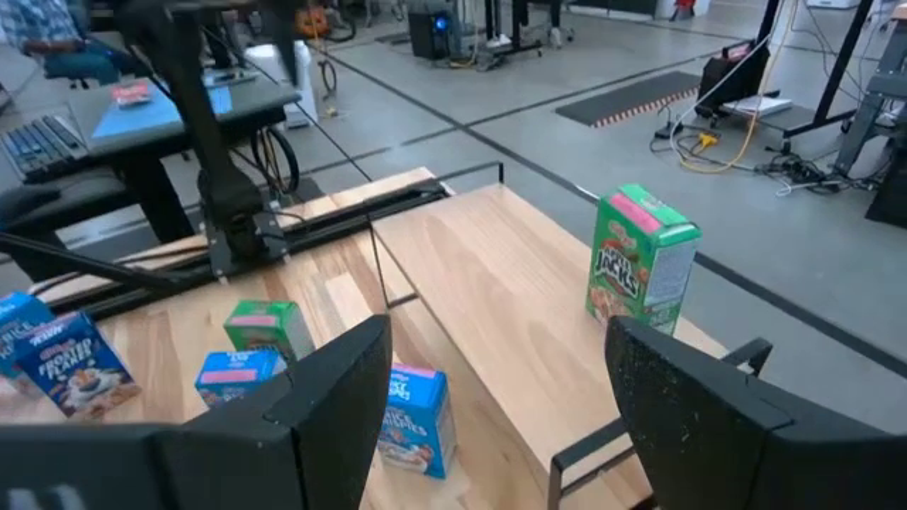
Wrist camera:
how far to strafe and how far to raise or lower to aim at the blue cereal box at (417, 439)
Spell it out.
Two inches left; ten inches down
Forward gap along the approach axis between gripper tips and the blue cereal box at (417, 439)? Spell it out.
Ten inches
